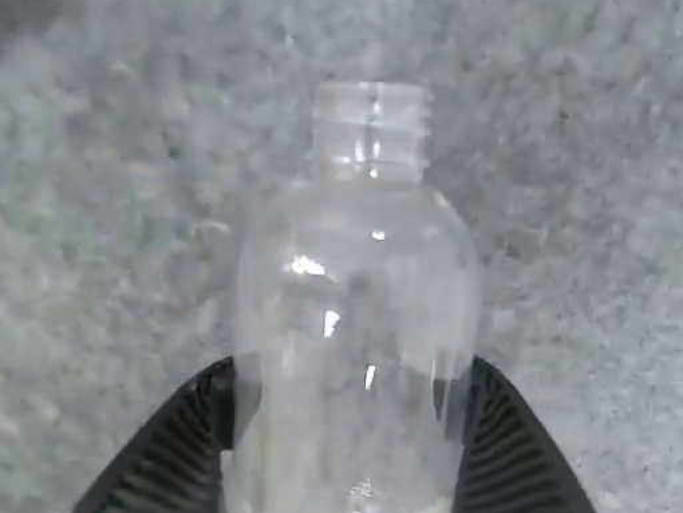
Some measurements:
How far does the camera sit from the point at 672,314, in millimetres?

193 mm.

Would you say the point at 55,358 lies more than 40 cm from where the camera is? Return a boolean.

False

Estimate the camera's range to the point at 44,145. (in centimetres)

15.8 cm.

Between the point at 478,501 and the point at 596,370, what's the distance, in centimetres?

11.8 cm.

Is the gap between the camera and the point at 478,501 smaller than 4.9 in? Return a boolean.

True

